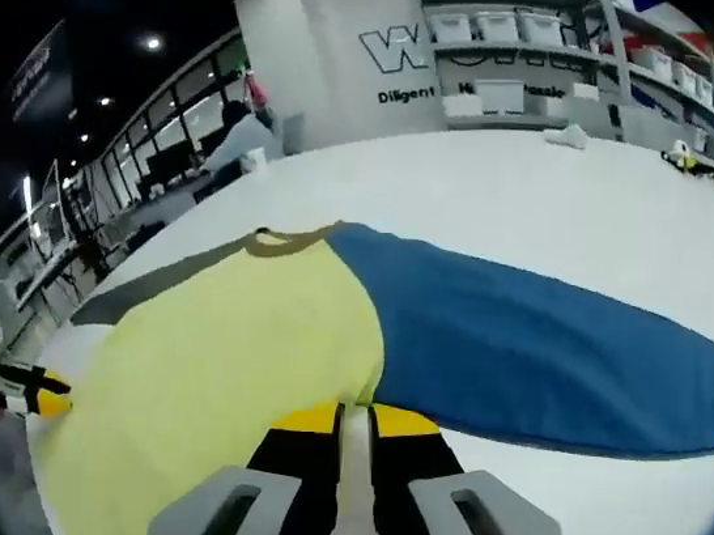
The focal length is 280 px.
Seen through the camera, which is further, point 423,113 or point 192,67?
point 192,67

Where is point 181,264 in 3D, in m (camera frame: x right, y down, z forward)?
(-0.267, -0.006, 0.362)

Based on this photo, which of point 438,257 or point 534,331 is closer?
point 534,331

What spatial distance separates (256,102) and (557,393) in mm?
2852

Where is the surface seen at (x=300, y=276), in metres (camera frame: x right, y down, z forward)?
(-0.052, 0.008, 0.249)

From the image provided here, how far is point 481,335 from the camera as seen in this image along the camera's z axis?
15.2 cm

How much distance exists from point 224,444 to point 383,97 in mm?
2693

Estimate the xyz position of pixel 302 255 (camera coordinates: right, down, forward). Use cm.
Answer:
(-5.5, -1.2, 27.8)

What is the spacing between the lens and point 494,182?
358 mm

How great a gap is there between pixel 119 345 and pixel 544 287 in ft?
1.388

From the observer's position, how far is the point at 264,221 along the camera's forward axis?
419mm

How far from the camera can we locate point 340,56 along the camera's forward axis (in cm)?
204.8

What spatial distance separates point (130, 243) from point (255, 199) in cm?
252.7

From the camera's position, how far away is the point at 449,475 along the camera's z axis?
0.055m

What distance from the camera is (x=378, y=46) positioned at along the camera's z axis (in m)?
1.914

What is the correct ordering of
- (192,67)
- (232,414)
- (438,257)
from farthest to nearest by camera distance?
(192,67) > (438,257) > (232,414)

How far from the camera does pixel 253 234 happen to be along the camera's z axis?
0.351 metres

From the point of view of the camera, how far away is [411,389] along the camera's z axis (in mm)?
134

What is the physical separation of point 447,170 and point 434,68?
5.331 ft

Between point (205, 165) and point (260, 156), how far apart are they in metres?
1.315

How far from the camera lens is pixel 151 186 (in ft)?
6.911

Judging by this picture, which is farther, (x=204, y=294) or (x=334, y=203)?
(x=334, y=203)

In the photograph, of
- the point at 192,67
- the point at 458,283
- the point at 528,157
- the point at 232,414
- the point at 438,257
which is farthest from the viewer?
the point at 192,67
